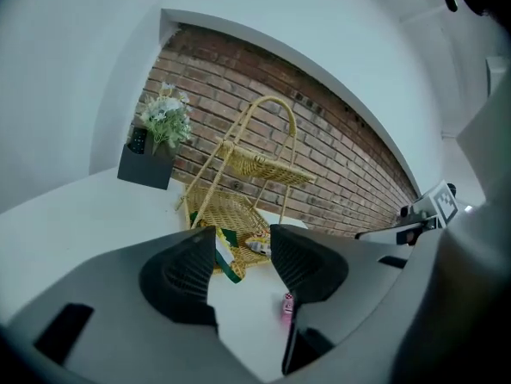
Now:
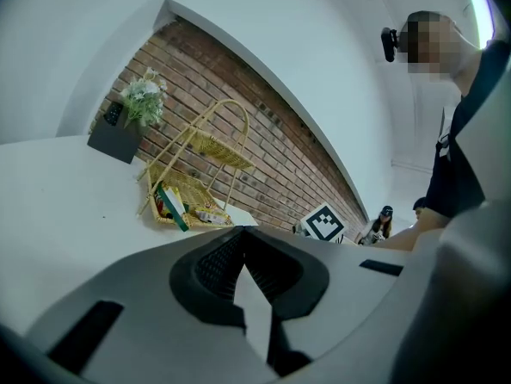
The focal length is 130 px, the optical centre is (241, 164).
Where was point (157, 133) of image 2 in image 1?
[191, 149]
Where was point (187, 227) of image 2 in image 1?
[237, 277]
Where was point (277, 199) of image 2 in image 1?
[330, 199]
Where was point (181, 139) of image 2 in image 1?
[216, 150]
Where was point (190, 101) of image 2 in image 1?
[218, 108]
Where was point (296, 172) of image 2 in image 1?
[348, 165]
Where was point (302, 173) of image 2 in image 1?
[354, 165]
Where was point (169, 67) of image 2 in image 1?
[187, 78]
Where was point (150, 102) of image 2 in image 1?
[175, 119]
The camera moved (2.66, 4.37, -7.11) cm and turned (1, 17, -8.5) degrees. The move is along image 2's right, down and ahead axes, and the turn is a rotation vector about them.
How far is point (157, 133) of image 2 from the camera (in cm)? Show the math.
In image 1: (191, 149)
Lens distortion: too large to triangulate
Estimated depth: about 55.1 cm
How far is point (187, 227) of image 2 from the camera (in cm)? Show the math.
In image 1: (237, 277)
Lens distortion: too large to triangulate
Estimated depth: about 20.0 cm
